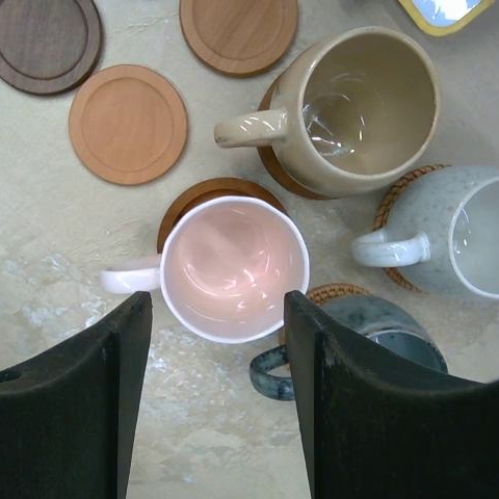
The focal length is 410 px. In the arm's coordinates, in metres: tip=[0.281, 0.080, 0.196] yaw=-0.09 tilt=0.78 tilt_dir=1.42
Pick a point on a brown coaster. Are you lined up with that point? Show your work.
Brown coaster: at (238, 36)
Going straight down, the gripper lands at: (206, 250)
Gap right in the image: about 0.026 m
Gap up in the image: about 0.163 m
Image right, in the arm's axes = (cos(yaw), sin(yaw)) = (cos(-0.09), sin(-0.09)) = (0.996, -0.090)
Image up, in the arm's axes = (-sin(yaw), cos(yaw)) = (0.090, 0.996)
Move = gap right * image right + gap up * image up = 0.026 * (0.996, -0.090) + 0.163 * (0.090, 0.996) = (0.041, 0.160) m
New position = tip + move = (0.281, 0.080) + (0.041, 0.160) = (0.322, 0.240) m
Distance to move = sqrt(0.041^2 + 0.160^2) = 0.165 m
Lined up (within 0.02 m)? 0.165 >= 0.02, so no
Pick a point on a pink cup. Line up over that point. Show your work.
Pink cup: at (227, 267)
Going straight down, the gripper lands at: (206, 250)
Gap right in the image: about 0.016 m
Gap up in the image: about -0.014 m
Image right, in the arm's axes = (cos(yaw), sin(yaw)) = (cos(-0.09), sin(-0.09)) = (0.996, -0.090)
Image up, in the arm's axes = (-sin(yaw), cos(yaw)) = (0.090, 0.996)
Move = gap right * image right + gap up * image up = 0.016 * (0.996, -0.090) + (-0.014) * (0.090, 0.996) = (0.015, -0.015) m
New position = tip + move = (0.281, 0.080) + (0.015, -0.015) = (0.296, 0.065) m
Distance to move = sqrt(0.015^2 + (-0.015)^2) = 0.021 m
Lined up before moving (within 0.02 m)? 0.021 >= 0.02, so no
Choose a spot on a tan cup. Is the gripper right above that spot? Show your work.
Tan cup: at (349, 122)
Going straight down, the gripper lands at: (206, 250)
Gap right in the image: about 0.110 m
Gap up in the image: about 0.098 m
Image right, in the arm's axes = (cos(yaw), sin(yaw)) = (cos(-0.09), sin(-0.09)) = (0.996, -0.090)
Image up, in the arm's axes = (-sin(yaw), cos(yaw)) = (0.090, 0.996)
Move = gap right * image right + gap up * image up = 0.110 * (0.996, -0.090) + 0.098 * (0.090, 0.996) = (0.118, 0.088) m
New position = tip + move = (0.281, 0.080) + (0.118, 0.088) = (0.399, 0.168) m
Distance to move = sqrt(0.118^2 + 0.088^2) = 0.147 m
Lined up (within 0.02 m)? 0.147 >= 0.02, so no
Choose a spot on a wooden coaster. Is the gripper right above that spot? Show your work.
Wooden coaster: at (127, 119)
Going straight down, the gripper lands at: (206, 250)
Gap right in the image: about -0.059 m
Gap up in the image: about 0.101 m
Image right, in the arm's axes = (cos(yaw), sin(yaw)) = (cos(-0.09), sin(-0.09)) = (0.996, -0.090)
Image up, in the arm's axes = (-sin(yaw), cos(yaw)) = (0.090, 0.996)
Move = gap right * image right + gap up * image up = -0.059 * (0.996, -0.090) + 0.101 * (0.090, 0.996) = (-0.050, 0.106) m
New position = tip + move = (0.281, 0.080) + (-0.050, 0.106) = (0.231, 0.186) m
Distance to move = sqrt((-0.050)^2 + 0.106^2) = 0.117 m
Lined up (within 0.02 m)? 0.117 >= 0.02, so no
